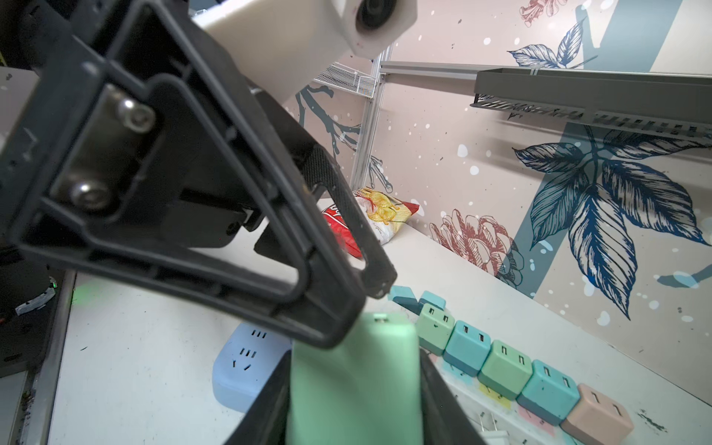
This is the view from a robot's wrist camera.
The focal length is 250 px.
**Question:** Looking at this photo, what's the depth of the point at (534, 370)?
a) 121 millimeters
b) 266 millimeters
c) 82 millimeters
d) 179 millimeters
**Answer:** b) 266 millimeters

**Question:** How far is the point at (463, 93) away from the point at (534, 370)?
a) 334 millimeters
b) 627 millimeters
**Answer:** b) 627 millimeters

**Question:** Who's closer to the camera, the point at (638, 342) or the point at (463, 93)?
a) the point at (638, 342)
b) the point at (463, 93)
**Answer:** a) the point at (638, 342)

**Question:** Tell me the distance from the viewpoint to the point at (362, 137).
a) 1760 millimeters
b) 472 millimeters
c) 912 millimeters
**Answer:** c) 912 millimeters

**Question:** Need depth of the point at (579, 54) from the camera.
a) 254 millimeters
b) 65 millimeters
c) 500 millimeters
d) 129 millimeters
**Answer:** c) 500 millimeters

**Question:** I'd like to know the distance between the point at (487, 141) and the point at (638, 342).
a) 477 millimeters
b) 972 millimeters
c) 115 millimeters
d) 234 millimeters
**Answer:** a) 477 millimeters

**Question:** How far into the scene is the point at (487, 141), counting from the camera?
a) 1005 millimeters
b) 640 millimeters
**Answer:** b) 640 millimeters

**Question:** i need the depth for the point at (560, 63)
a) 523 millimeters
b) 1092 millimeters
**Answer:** a) 523 millimeters

